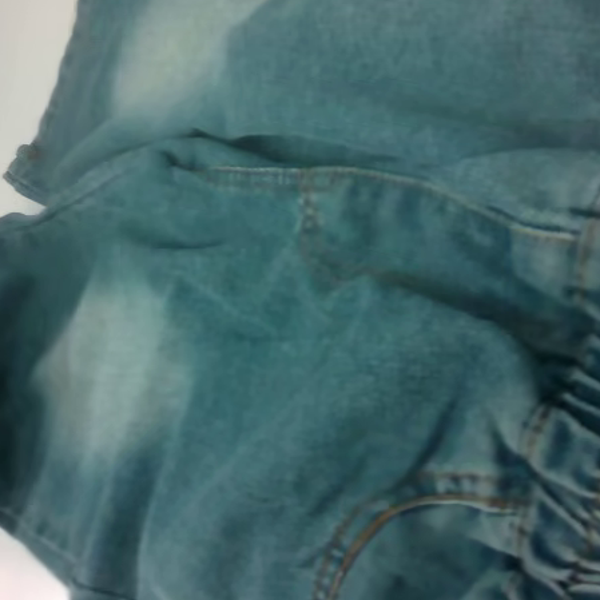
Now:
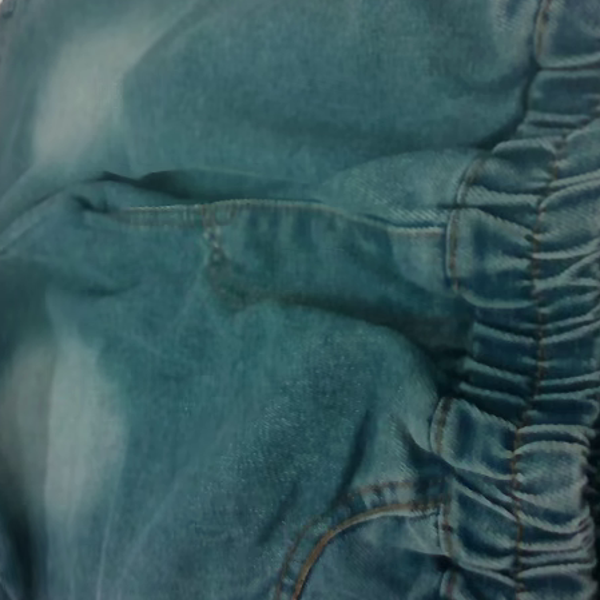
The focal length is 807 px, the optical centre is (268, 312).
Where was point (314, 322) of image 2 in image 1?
[417, 303]
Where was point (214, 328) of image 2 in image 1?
[302, 296]
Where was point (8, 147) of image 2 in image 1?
[86, 90]
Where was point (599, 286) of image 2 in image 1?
out of view
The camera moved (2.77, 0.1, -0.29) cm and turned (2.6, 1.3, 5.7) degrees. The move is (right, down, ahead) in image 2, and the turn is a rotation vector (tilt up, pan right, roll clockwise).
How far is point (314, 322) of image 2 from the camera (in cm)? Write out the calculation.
In image 1: (417, 303)
Lens distortion: small
Without the rotation = (417, 303) rotated by (-2.6, -1.3, -5.7) degrees = (398, 326)
Parallax in x = 398 - 314 = 84 px
Pixels from centre = 398 - 268 = 130 px
Depth = (focal length * move right - pixels from centre * move ahead) / parallax = (807 * 2.77 - 130 * (-0.29)) / 84 = (2235.39 - (-37.7)) / 84 = 2273.09 / 84 = 27.1 cm
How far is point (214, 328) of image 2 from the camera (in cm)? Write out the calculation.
In image 1: (302, 296)
Lens distortion: small
Without the rotation = (302, 296) rotated by (-2.6, -1.3, -5.7) degrees = (284, 330)
Parallax in x = 284 - 214 = 70 px
Pixels from centre = 284 - 268 = 16 px
Depth = (focal length * move right - pixels from centre * move ahead) / parallax = (807 * 2.77 - 16 * (-0.29)) / 70 = (2235.39 - (-4.64)) / 70 = 2240.03 / 70 = 32.0 cm
